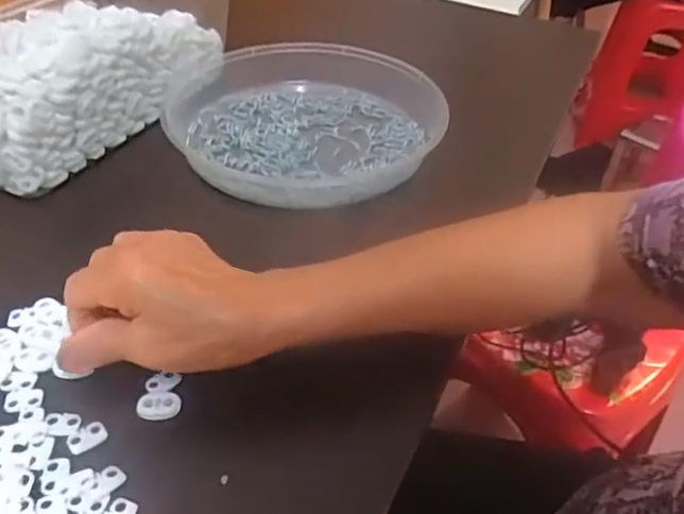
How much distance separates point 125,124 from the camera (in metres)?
0.52

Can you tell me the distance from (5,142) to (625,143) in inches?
62.34

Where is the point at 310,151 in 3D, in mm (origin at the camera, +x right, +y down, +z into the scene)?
(-27, -90, 529)

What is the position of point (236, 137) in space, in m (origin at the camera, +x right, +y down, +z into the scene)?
(-0.092, -0.104, 0.542)

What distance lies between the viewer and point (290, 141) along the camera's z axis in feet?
1.77

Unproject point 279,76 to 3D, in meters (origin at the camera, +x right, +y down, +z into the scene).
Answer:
(-0.062, -0.179, 0.622)

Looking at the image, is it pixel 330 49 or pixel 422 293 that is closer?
pixel 422 293

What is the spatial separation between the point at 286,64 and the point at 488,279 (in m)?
0.37

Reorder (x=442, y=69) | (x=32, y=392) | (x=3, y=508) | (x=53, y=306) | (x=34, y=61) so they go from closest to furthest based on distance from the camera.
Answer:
(x=3, y=508), (x=32, y=392), (x=53, y=306), (x=34, y=61), (x=442, y=69)

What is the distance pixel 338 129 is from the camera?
56.4 cm

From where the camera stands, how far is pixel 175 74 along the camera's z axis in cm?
55.6

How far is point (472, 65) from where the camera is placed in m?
0.93

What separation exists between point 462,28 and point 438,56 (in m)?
0.08

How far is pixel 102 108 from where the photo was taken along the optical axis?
49.1 centimetres

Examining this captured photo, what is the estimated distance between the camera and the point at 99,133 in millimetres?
500

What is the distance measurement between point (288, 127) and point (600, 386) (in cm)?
49.2

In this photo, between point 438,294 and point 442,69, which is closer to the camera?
point 438,294

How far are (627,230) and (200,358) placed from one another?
0.22m

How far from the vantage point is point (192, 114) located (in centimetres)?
56.5

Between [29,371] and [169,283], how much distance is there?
107 mm

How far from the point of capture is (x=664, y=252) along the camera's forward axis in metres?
0.29

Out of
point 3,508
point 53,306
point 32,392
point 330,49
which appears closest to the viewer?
point 3,508

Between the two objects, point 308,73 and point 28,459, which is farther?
point 308,73
